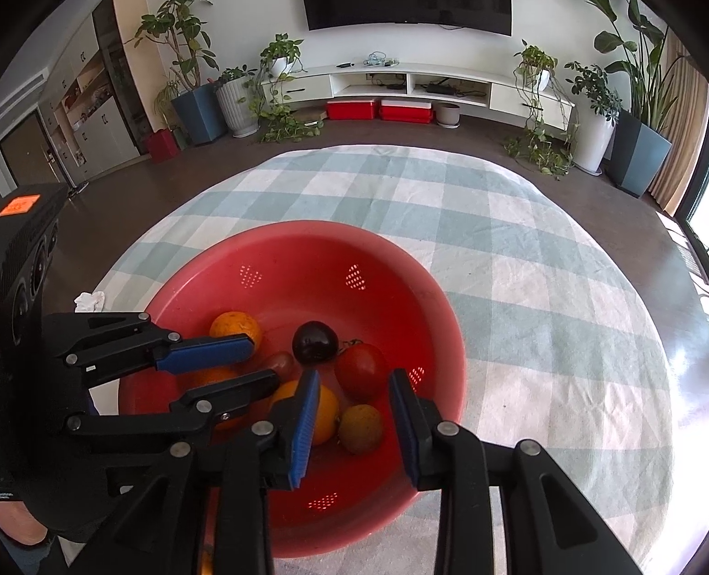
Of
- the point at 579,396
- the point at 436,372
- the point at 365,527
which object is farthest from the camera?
the point at 579,396

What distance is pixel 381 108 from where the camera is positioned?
164.7 cm

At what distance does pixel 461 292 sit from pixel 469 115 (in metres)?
2.061

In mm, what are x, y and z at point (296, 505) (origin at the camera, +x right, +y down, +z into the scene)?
(-28, 104, 102)

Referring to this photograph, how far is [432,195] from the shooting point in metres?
0.290

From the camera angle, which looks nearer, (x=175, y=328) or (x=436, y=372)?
(x=436, y=372)

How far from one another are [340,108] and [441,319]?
204.0cm

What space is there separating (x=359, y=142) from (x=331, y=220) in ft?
4.771

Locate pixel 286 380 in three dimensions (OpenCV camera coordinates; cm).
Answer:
(-4.3, 5.9, 16.6)

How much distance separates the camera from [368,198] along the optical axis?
0.973 ft

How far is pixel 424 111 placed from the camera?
1.556 m

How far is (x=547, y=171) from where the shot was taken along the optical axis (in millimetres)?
1192

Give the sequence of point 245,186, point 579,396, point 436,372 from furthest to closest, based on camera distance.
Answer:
point 245,186 > point 579,396 > point 436,372

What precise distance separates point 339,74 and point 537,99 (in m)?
1.265

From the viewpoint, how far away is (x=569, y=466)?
112 millimetres

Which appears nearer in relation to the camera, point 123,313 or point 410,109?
point 123,313

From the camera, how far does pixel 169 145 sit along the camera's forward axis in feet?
6.283

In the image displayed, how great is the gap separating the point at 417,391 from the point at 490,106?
177.5 centimetres

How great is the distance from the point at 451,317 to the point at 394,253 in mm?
52

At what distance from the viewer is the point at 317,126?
1.688m

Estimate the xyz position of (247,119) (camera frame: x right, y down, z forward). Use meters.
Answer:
(-0.820, -1.319, 1.773)

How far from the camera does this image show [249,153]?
5.353 feet
